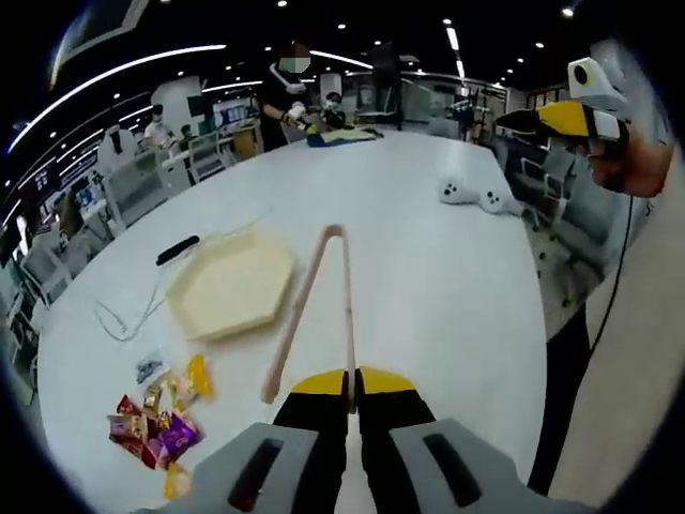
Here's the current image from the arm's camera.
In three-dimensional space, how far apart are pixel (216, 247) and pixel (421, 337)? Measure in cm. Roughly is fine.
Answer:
36 centimeters
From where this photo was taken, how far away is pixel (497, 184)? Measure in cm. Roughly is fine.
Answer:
64 centimeters
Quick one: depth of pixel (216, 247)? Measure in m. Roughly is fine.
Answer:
0.36 meters
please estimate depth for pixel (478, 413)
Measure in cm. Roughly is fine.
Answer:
16 centimeters
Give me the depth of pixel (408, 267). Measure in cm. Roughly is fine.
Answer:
34 centimeters
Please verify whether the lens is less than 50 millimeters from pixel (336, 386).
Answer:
Nope
